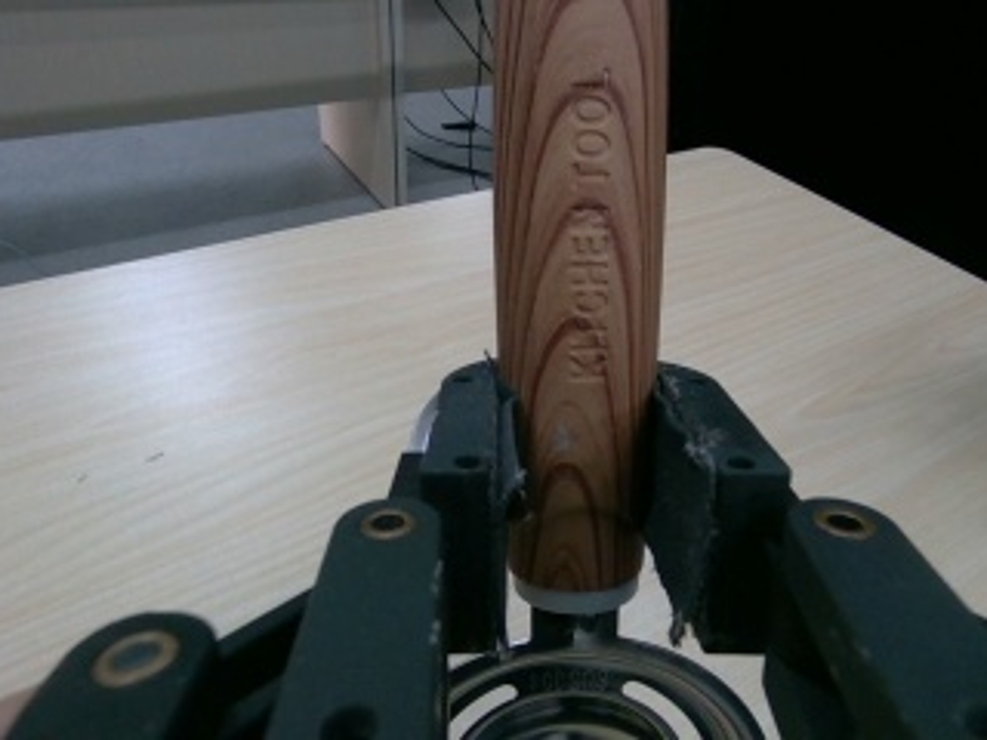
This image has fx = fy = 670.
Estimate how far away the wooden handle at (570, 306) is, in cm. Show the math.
Actual span ~ 2.4 cm
Edge pixels: (498, 306), (658, 306)
Span in pixels = 658 - 498 = 160 px
Distance = focal length * actual span / span in pixels = 670 * 2.4 / 160 = 10.1 cm
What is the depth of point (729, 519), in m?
0.078
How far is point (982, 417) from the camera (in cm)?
42.4
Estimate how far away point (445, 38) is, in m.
1.982
